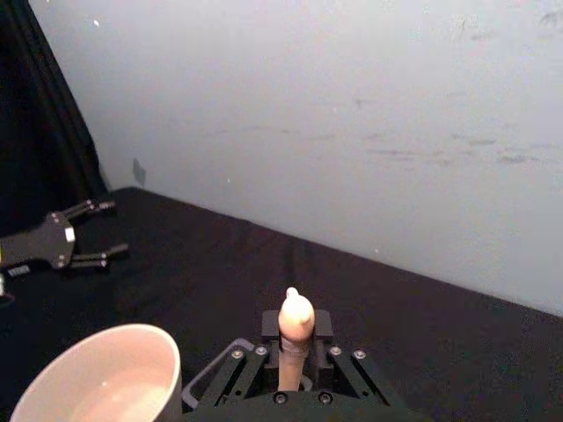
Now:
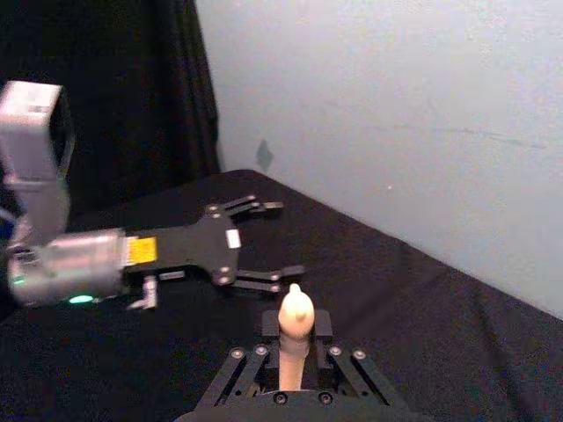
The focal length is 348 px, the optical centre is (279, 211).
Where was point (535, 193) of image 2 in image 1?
[305, 165]
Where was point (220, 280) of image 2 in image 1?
[58, 265]
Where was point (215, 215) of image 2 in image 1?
[55, 220]
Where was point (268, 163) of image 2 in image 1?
[144, 179]
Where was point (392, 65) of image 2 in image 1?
[203, 85]
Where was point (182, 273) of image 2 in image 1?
[26, 267]
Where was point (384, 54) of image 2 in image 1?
[195, 76]
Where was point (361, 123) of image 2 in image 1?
[196, 132]
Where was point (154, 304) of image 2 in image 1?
[2, 293]
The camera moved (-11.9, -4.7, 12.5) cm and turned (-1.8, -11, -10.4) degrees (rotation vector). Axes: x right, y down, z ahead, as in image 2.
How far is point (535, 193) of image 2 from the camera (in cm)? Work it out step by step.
Same point in image 1: (305, 165)
Lens distortion: small
With the camera's turn undone = (305, 165) rotated by (1.8, 11, 10.4) degrees = (383, 164)
Parallax in x = 383 − 535 = -152 px
Pixels from centre = 383 − 279 = 104 px
Depth = (focal length × move right − pixels from centre × move ahead) ÷ parallax = (348 × (-11.9) − 104 × 12.5) ÷ (-152) = (-4141.2 − 1300) ÷ (-152) = -5441.2 ÷ (-152) = 35.8 cm
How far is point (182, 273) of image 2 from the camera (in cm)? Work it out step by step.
Same point in image 1: (26, 267)
Lens distortion: small
With the camera's turn undone = (26, 267) rotated by (1.8, 11, 10.4) degrees = (113, 215)
Parallax in x = 113 − 182 = -69 px
Pixels from centre = 113 − 279 = -166 px
Depth = (focal length × move right − pixels from centre × move ahead) ÷ parallax = (348 × (-11.9) − (-166) × 12.5) ÷ (-69) = (-4141.2 − (-2075)) ÷ (-69) = -2066.2 ÷ (-69) = 29.9 cm
